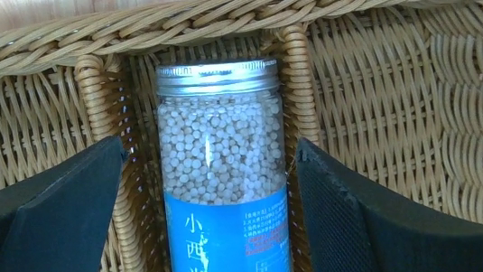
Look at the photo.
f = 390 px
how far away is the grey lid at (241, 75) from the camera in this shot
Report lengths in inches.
Depth: 6.3 in.
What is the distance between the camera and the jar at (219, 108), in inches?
6.4 in, roughly.
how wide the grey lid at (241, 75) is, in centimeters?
1.2 cm
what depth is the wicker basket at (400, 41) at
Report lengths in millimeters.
The camera is 217 mm from the wicker basket at (400, 41).
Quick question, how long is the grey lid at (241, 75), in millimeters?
It's 52 mm long.
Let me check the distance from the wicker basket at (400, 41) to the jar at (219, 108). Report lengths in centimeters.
Estimated: 12.1 cm.
